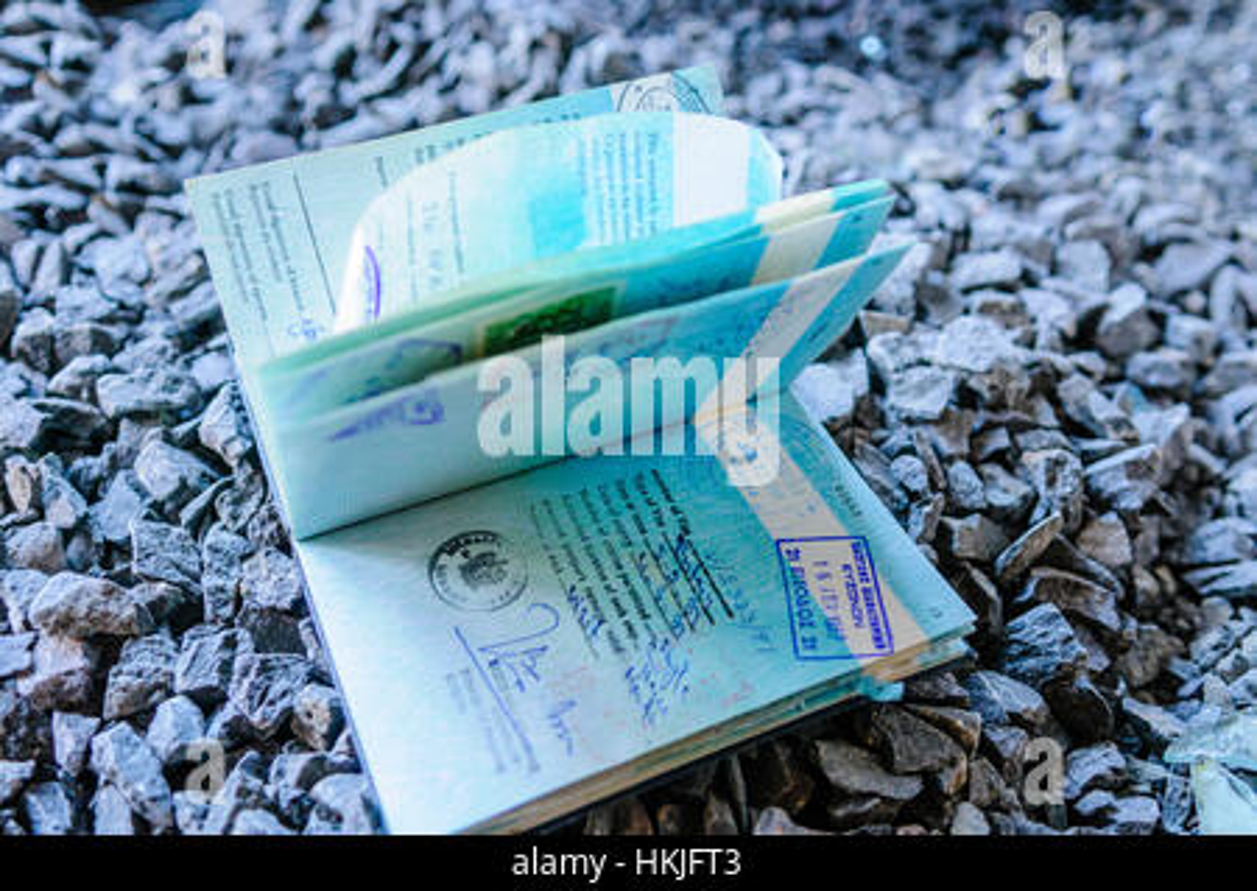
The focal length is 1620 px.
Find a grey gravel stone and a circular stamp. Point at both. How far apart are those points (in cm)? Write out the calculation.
Grey gravel stone: at (87, 607), depth ≈ 34.5 cm
Circular stamp: at (479, 571), depth ≈ 33.8 cm
Gap in the image plane ≈ 8.5 cm
Depth gap = 34.5 − 33.8 = 0.7 cm
Distance = √(gap in the image plane² + depth gap²) = √(8.5² + 0.7²) = 8.5 cm
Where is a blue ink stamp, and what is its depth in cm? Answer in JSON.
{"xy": [833, 599], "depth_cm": 33.5}
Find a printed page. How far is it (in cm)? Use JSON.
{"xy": [604, 615], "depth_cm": 33.2}
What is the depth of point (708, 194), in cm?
33.3
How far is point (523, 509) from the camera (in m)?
0.349
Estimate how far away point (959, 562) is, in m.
0.379
